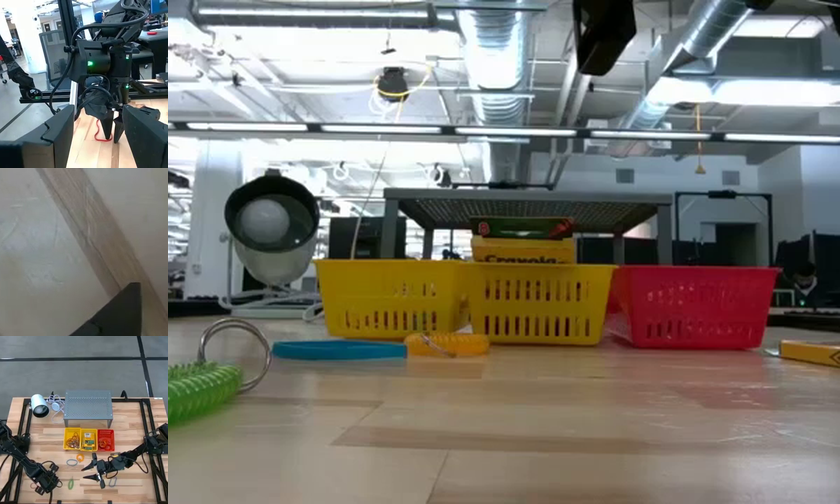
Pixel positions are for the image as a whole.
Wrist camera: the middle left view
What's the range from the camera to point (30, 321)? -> Looks like 11.4cm.
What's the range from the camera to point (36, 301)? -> Looks like 11.2cm.
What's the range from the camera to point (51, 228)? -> Looks like 10.8cm.
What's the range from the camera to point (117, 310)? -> Looks like 7.9cm.
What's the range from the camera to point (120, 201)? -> Looks like 10.3cm.
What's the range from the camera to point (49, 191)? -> Looks like 10.7cm.
